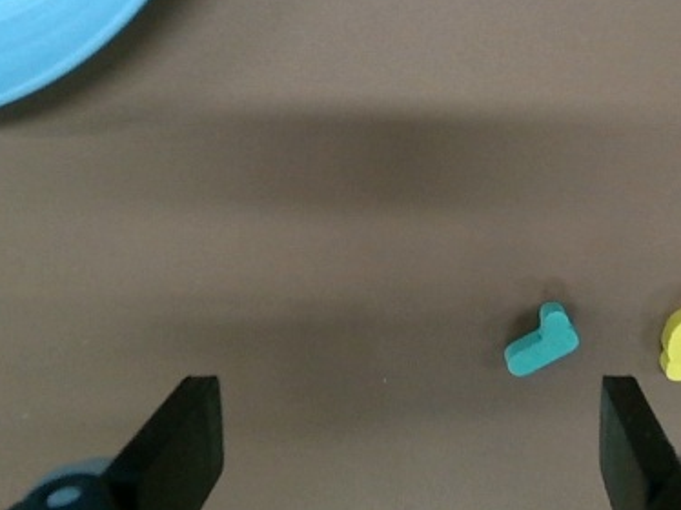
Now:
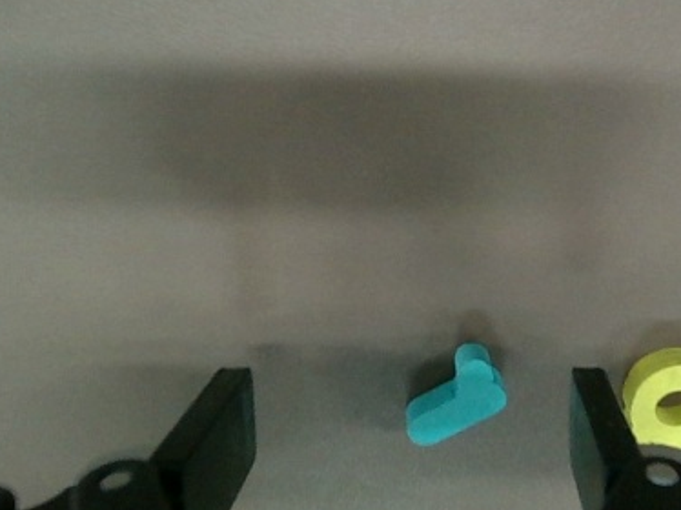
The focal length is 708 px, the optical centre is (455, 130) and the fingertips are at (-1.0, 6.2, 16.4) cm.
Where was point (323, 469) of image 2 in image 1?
[443, 397]
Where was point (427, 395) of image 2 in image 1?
[520, 340]
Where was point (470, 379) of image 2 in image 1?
[552, 327]
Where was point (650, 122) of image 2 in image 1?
[673, 141]
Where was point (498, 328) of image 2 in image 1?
[570, 290]
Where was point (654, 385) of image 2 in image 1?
out of view
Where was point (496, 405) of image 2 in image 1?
[571, 345]
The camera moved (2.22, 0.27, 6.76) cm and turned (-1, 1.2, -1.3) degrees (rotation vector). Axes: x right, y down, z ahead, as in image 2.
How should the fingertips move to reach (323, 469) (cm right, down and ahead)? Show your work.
Match in image 1: (443, 397)
Lens distortion: small
Without the rotation = (443, 397) rotated by (1, -1.2, 1.3) degrees = (422, 383)
Parallax in x = 422 - 323 = 99 px
Pixels from centre = 422 - 455 = -33 px
Depth = (focal length · move right - pixels from centre · move ahead) / parallax = (708 · 2.22 - (-33) · 6.76) / 99 = (1571.76 - (-223.08)) / 99 = 1794.84 / 99 = 18.1 cm
Right of the camera = (x - centre x) · depth / focal length = (323 - 455) · 18.1 / 708 = -3.4 cm
Down from the camera = (y - centre y) · depth / focal length = (469 - 130) · 18.1 / 708 = 8.7 cm
From the fingertips = (right, down, depth) - fingertips = (-3.4, 8.7, 18.1) - (-1.0, 6.2, 16.4) = (-2.4, 2.5, 1.7) cm
Is that point where the fingertips would close? no
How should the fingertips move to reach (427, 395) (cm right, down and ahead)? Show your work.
Match in image 1: (520, 340)
Lens distortion: small
Without the rotation = (520, 340) rotated by (1, -1.2, 1.3) degrees = (500, 328)
Parallax in x = 500 - 427 = 73 px
Pixels from centre = 500 - 455 = 45 px
Depth = (focal length · move right - pixels from centre · move ahead) / parallax = (708 · 2.22 - 45 · 6.76) / 73 = (1571.76 - 304.2) / 73 = 1267.56 / 73 = 17.4 cm
Right of the camera = (x - centre x) · depth / focal length = (427 - 455) · 17.4 / 708 = -0.7 cm
Down from the camera = (y - centre y) · depth / focal length = (395 - 130) · 17.4 / 708 = 6.5 cm
From the fingertips = (right, down, depth) - fingertips = (-0.7, 6.5, 17.4) - (-1.0, 6.2, 16.4) = (0.3, 0.3, 1.0) cm
Is that point where the fingertips would close? maybe
